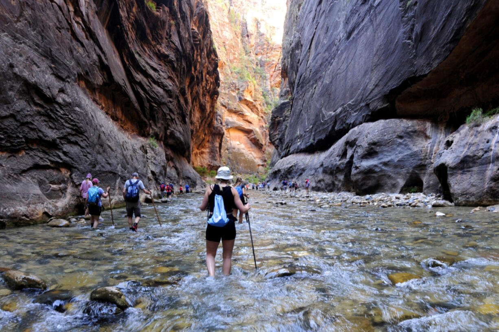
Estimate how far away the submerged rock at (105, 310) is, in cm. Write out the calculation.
Edges: (83, 310), (123, 310)
Actual size ~ 38.2 cm
Apparent size = 123 - 83 = 40 px
Focal length ~ 250 px
Depth = focal length * actual size / apparent size = 250 * 38.2 / 40 = 238.8 cm
